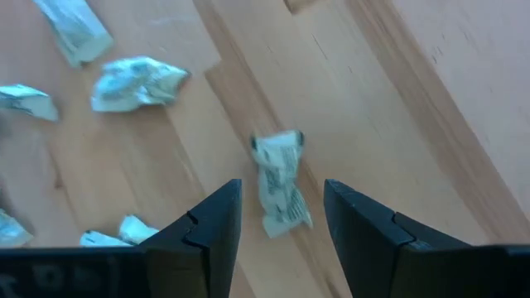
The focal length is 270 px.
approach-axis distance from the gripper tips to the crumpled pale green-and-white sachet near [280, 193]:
0.02m
